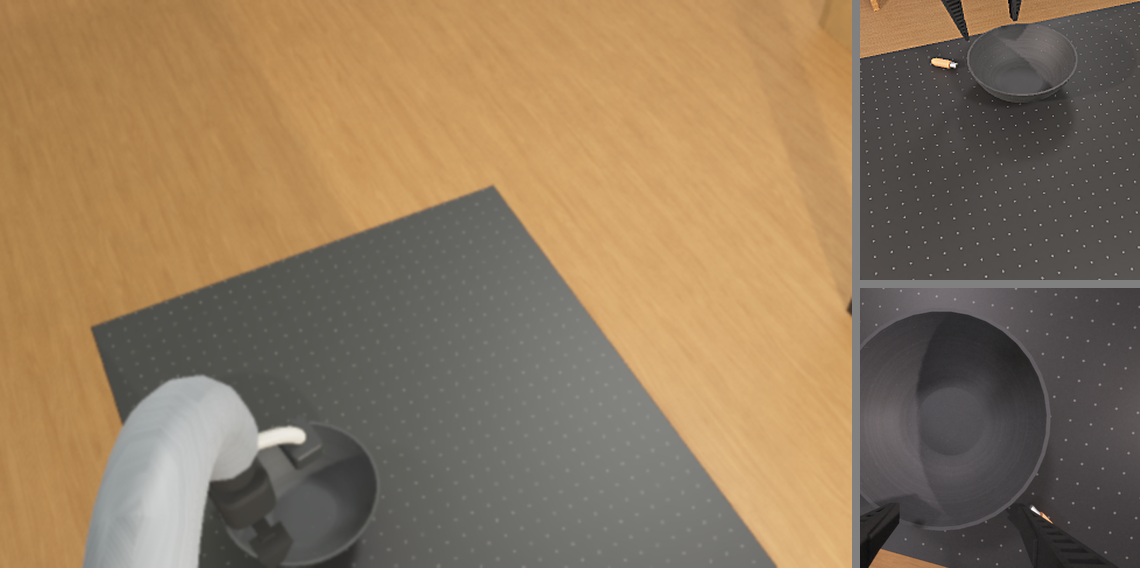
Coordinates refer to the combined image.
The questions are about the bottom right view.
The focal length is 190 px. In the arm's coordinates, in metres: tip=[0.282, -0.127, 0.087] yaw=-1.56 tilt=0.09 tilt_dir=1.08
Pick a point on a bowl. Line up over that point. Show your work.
Bowl: pixel (941, 418)
Going straight down, the gripper lands at: (967, 490)
Offset right in the image ≈ -0.034 m
Offset up in the image ≈ 0.069 m
Image right, in the arm's axes = (cos(yaw), sin(yaw)) = (cos(-1.56), sin(-1.56)) = (0.011, -1.000)
Image up, in the arm's axes = (-sin(yaw), cos(yaw)) = (1.000, 0.011)
Move = offset right × image right + offset up × image up = -0.034 × (0.011, -1.000) + 0.069 × (1.000, 0.011) = (0.069, 0.035) m
Goal = tip + move = (0.282, -0.127) + (0.069, 0.035) = (0.351, -0.092) m
Distance to move = √(0.069² + 0.035²) = 0.077 m
Lined up before moving (within 0.02 m)? 0.077 ≥ 0.02, so no
